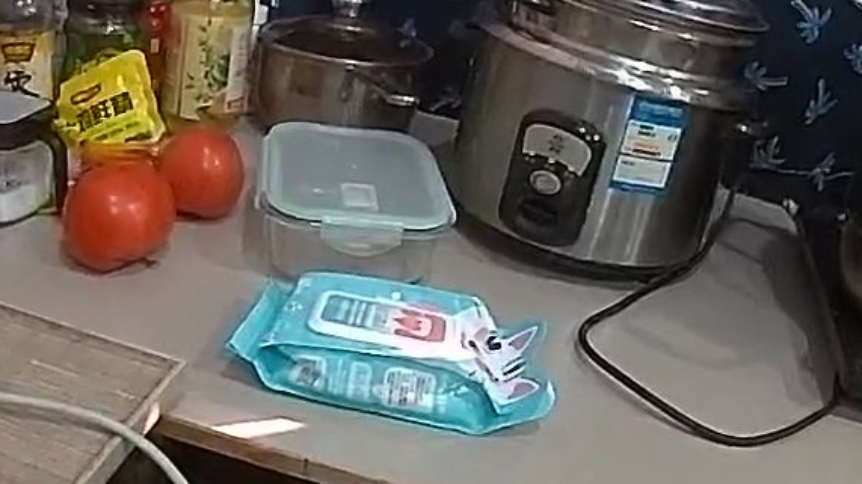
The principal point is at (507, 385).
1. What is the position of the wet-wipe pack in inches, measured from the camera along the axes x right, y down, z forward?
(-2.6, -0.1, 22.1)
